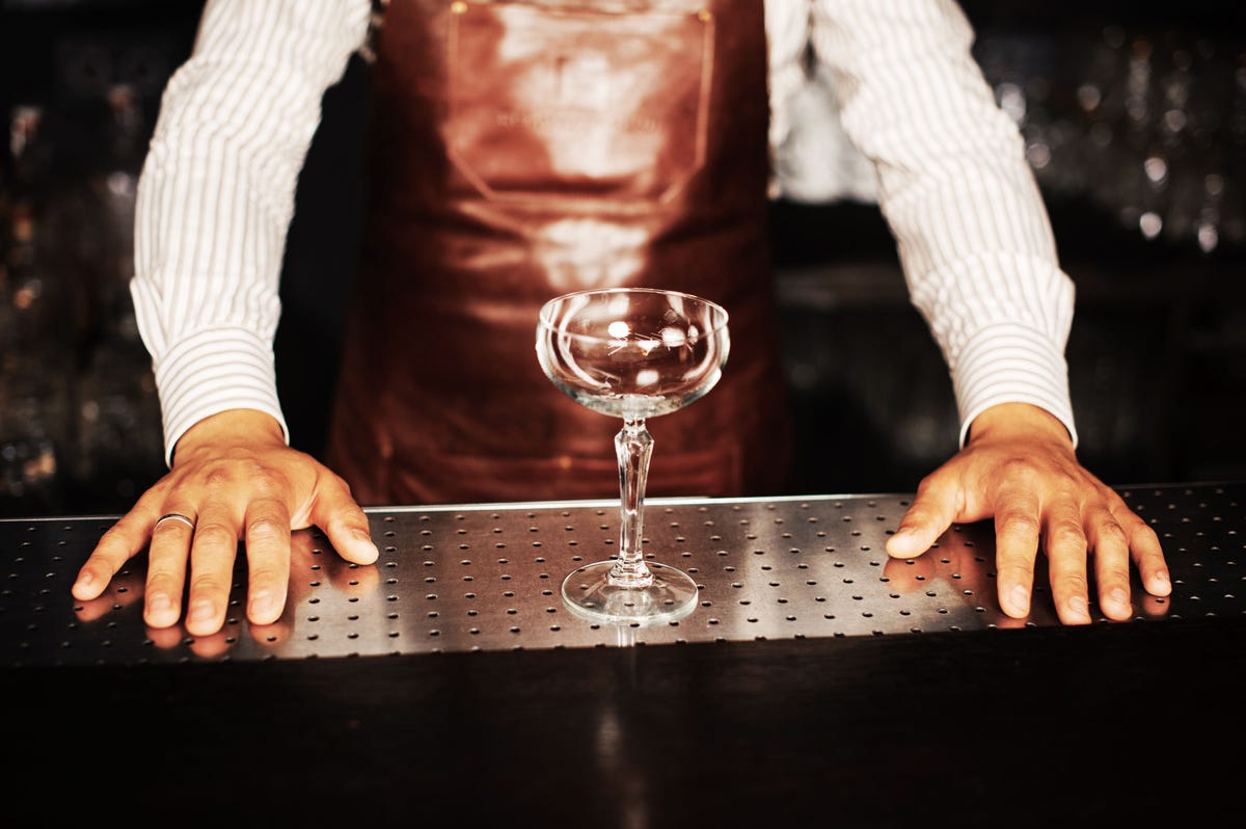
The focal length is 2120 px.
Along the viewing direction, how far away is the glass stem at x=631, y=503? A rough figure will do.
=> That's 107 centimeters.
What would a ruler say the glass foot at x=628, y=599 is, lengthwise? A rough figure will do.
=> Looks like 7 centimeters.
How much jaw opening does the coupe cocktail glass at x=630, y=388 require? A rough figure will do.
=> 8 centimeters or so.
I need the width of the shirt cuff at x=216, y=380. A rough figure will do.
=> 8 centimeters
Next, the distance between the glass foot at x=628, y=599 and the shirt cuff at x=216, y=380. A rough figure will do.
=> I get 32 centimeters.
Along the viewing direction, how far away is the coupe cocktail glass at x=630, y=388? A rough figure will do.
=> Maybe 103 centimeters.
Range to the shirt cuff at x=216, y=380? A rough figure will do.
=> The camera is 124 centimeters from the shirt cuff at x=216, y=380.
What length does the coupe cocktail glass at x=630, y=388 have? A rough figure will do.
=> It comes to about 17 centimeters.
